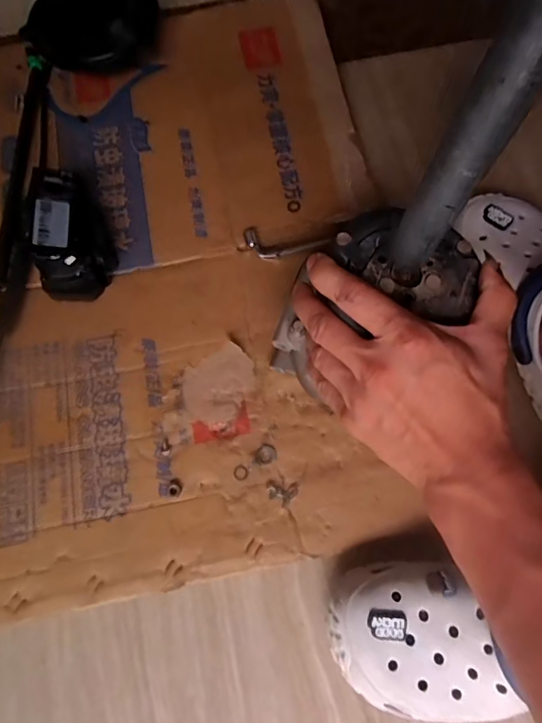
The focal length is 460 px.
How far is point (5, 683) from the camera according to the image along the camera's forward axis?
411mm

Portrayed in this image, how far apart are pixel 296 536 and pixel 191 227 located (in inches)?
13.70

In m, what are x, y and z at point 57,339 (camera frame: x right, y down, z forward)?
(-0.226, -0.023, 0.484)

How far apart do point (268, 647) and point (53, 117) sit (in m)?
0.64

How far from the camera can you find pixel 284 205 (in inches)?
20.84

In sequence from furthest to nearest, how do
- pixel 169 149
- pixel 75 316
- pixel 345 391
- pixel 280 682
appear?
pixel 169 149 > pixel 75 316 > pixel 280 682 > pixel 345 391

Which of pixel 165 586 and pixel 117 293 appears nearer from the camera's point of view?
pixel 165 586

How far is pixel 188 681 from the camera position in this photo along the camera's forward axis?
40.6 cm

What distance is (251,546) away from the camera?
42.1cm

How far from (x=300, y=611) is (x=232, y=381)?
227 mm

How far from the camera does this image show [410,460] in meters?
0.27

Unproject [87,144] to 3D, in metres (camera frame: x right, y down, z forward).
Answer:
(-0.221, -0.262, 0.555)

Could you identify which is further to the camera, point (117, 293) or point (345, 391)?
point (117, 293)

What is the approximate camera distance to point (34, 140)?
0.55 m

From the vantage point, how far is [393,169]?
0.57 m

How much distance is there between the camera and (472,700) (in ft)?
1.13

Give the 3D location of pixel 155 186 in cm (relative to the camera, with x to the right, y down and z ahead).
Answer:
(-13.6, -20.7, 54.3)

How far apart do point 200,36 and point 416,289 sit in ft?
1.67

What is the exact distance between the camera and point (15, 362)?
474 mm

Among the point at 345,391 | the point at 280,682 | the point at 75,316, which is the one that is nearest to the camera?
the point at 345,391

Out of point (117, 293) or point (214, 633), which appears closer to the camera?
point (214, 633)

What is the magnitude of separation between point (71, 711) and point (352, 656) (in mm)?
257

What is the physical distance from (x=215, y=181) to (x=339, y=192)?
0.477ft
